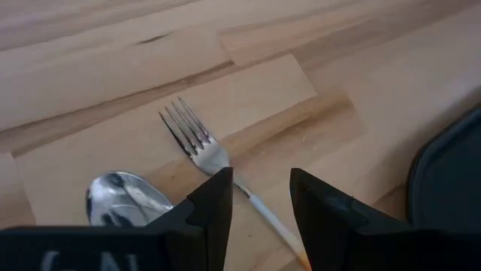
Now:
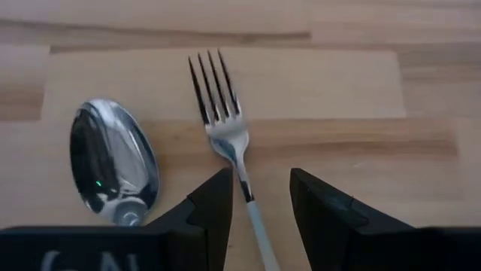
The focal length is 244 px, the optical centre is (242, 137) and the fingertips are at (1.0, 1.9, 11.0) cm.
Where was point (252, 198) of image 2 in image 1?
[251, 194]
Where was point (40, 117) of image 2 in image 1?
[34, 216]
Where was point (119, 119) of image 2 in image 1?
[129, 183]
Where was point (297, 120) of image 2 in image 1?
[253, 125]
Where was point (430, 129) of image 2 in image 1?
[333, 96]
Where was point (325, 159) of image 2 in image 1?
[283, 144]
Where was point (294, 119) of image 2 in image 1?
[250, 125]
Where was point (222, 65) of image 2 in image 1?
[183, 106]
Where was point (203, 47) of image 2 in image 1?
[160, 99]
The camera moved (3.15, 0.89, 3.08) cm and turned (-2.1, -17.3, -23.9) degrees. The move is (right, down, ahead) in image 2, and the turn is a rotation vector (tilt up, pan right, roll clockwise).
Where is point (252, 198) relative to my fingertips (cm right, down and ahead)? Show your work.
Same point in image 1: (251, 194)
Lens distortion: small
With the camera's turn undone = (251, 194) rotated by (2.1, 17.3, 23.9) degrees = (302, 201)
Parallax in x = 302 − 252 = 50 px
Pixels from centre = 302 − 242 = 60 px
Depth = (focal length × move right − pixels from centre × move ahead) ÷ parallax = (244 × 3.15 − 60 × 3.08) ÷ 50 = (768.6 − 184.8) ÷ 50 = 583.8 ÷ 50 = 11.7 cm
Right of the camera = (x − centre x) × depth ÷ focal length = (252 − 242) × 11.7 ÷ 244 = 0.5 cm
Down from the camera = (y − centre y) × depth ÷ focal length = (198 − 137) × 11.7 ÷ 244 = 2.9 cm
From the fingertips = (right, down, depth) − fingertips = (0.5, 2.9, 11.7) − (1.0, 1.9, 11.0) = (-0.5, 1.0, 0.7) cm
If I closed now, would that point be between the fingertips? maybe
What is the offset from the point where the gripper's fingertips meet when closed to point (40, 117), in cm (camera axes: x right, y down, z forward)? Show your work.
Same point in image 1: (34, 216)
Lens distortion: small
With the camera's turn undone = (34, 216) rotated by (2.1, 17.3, 23.9) degrees = (128, 133)
Parallax in x = 128 − 40 = 88 px
Pixels from centre = 128 − 242 = -114 px
Depth = (focal length × move right − pixels from centre × move ahead) ÷ parallax = (244 × 3.15 − (-114) × 3.08) ÷ 88 = (768.6 − (-351.12)) ÷ 88 = 1119.72 ÷ 88 = 12.7 cm
Right of the camera = (x − centre x) × depth ÷ focal length = (40 − 242) × 12.7 ÷ 244 = -10.5 cm
Down from the camera = (y − centre y) × depth ÷ focal length = (117 − 137) × 12.7 ÷ 244 = -1.0 cm
From the fingertips = (right, down, depth) − fingertips = (-10.5, -1.0, 12.7) − (1.0, 1.9, 11.0) = (-11.5, -2.9, 1.7) cm
If I closed now, would that point be between the fingertips? no
